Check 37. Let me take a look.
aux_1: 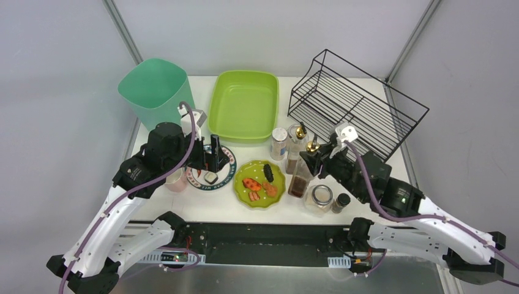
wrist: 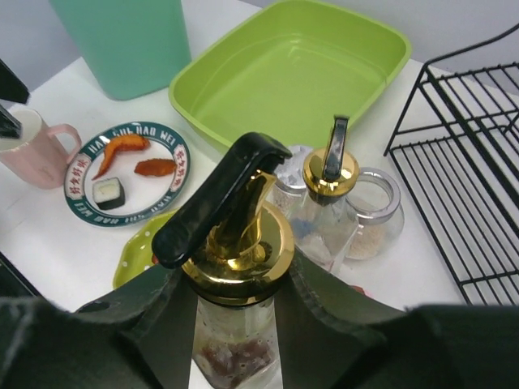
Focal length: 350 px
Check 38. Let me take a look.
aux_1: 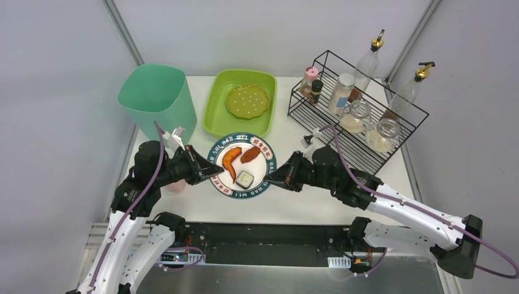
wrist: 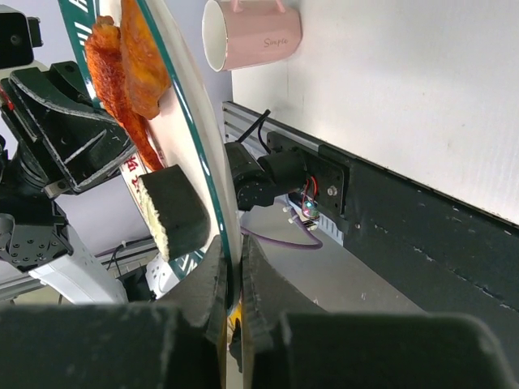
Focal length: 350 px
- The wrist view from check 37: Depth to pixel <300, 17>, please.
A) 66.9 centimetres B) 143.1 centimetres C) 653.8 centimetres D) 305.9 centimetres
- A
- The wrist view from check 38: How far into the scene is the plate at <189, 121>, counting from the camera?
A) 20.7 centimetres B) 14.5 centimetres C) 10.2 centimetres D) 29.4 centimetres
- C
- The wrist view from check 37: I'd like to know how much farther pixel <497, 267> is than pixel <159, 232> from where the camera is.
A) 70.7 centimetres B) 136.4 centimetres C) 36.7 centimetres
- C
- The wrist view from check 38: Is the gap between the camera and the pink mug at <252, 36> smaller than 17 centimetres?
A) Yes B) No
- B
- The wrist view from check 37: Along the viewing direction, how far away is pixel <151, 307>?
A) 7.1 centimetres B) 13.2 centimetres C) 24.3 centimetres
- A
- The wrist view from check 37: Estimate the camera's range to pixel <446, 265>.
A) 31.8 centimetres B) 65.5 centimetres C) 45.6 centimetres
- C
